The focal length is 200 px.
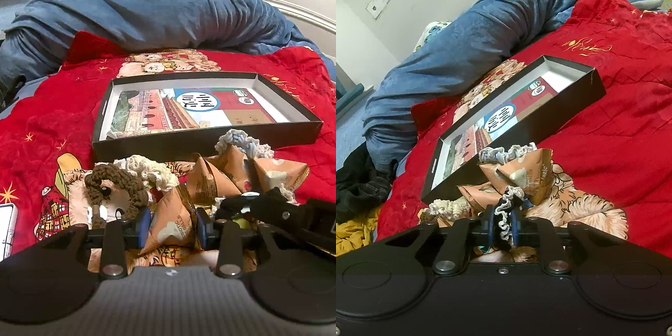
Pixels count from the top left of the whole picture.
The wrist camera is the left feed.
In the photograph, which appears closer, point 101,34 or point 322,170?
point 322,170

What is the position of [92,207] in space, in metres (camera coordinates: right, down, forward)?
(-0.076, 0.040, 0.189)

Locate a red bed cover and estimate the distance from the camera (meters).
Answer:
(40, 132), 0.281 meters

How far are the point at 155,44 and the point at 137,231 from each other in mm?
695

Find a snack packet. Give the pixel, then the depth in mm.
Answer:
[172, 221], 134 mm

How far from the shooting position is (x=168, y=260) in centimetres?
14.9

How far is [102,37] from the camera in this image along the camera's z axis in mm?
531

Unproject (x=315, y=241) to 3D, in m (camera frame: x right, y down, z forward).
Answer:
(0.059, 0.031, 0.061)

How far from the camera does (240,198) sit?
142mm

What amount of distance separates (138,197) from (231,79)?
1.152 ft

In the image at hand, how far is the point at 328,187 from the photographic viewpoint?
198 millimetres

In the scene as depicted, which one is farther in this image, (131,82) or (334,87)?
(334,87)

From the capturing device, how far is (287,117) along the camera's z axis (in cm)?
31.3

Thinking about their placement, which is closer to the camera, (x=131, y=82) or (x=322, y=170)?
(x=322, y=170)

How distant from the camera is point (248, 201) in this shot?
136mm

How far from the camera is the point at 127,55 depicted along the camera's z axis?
0.617 metres

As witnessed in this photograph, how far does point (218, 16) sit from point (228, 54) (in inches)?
6.13

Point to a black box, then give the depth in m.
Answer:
(202, 147), 0.230 m

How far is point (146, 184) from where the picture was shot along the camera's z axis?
17.2 cm

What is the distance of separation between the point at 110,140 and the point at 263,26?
82.5cm
